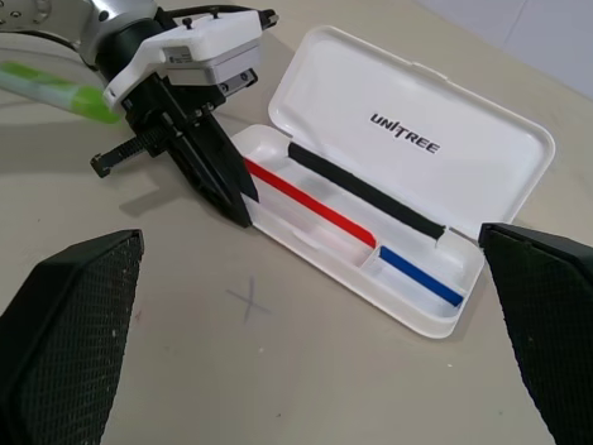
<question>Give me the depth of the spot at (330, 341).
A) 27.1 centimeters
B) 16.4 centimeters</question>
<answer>A)</answer>
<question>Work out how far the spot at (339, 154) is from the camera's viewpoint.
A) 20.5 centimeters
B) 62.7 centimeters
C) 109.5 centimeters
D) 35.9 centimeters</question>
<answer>D)</answer>
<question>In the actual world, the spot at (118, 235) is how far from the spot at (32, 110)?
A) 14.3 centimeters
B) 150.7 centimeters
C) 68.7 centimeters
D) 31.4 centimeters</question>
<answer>D)</answer>
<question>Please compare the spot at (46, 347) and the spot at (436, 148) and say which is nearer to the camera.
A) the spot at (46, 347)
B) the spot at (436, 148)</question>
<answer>A)</answer>
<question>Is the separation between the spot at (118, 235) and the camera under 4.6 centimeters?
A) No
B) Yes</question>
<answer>A)</answer>
